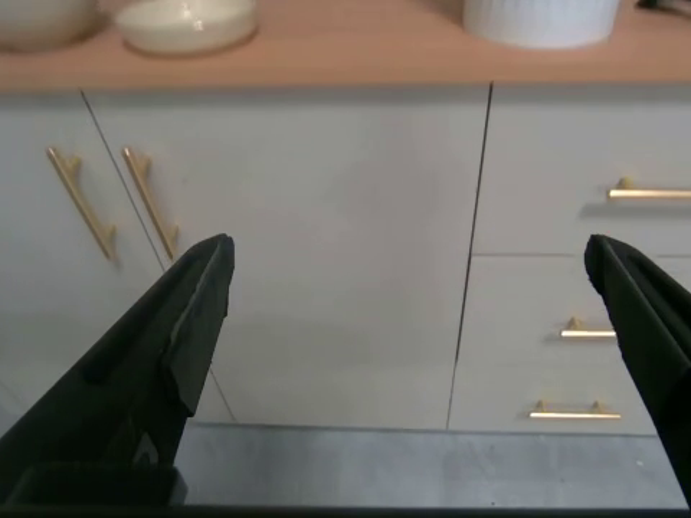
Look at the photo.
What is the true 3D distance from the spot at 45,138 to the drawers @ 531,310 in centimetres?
~57.1 centimeters
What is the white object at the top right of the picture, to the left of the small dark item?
It is a white container with a ribbed outer surface.
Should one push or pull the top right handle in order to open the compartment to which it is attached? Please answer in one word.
Pull
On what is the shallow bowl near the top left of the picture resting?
On the countertop
